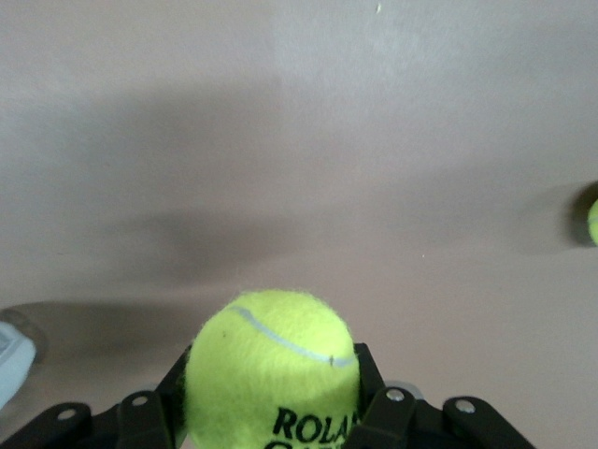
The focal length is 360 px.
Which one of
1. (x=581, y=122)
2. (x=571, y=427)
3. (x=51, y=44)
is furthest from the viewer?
(x=571, y=427)

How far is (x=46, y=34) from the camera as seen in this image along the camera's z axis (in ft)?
0.817

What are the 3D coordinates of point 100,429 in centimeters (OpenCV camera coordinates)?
(-5.8, 5.9, 10.4)

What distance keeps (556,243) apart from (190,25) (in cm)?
36.8

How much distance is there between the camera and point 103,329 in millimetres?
340

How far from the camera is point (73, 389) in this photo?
36.4 cm

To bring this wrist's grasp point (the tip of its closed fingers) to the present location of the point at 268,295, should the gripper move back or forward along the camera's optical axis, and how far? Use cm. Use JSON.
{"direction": "back", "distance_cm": 3.8}

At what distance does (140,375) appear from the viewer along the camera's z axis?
1.190 feet

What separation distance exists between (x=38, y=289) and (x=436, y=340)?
1.259ft

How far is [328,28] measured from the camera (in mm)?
260

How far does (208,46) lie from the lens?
0.259 metres

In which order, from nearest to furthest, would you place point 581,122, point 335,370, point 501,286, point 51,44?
point 335,370
point 51,44
point 581,122
point 501,286

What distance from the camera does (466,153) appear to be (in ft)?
0.990

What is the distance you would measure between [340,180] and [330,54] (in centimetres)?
9.6

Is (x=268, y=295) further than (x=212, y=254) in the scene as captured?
No

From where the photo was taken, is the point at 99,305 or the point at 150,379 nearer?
the point at 99,305

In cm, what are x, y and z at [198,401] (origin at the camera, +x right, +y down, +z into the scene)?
(-3.1, 5.4, 11.0)

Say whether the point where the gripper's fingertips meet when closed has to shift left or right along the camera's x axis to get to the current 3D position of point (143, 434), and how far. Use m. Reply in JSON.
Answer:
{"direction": "left", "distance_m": 0.029}

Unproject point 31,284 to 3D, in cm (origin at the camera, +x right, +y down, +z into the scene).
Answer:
(-23.9, 5.2, 31.8)

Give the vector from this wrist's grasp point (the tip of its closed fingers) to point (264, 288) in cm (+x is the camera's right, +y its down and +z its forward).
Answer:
(-2.3, -0.2, 17.1)

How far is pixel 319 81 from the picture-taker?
0.273 meters

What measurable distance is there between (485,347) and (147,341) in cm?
34.7

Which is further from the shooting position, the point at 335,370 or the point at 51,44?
the point at 51,44

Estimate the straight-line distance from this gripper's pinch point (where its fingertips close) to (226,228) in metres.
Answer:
0.167

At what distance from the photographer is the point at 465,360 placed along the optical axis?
0.386 m

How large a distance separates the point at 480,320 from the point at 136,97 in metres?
0.375

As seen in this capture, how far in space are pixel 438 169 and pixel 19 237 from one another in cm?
35.8
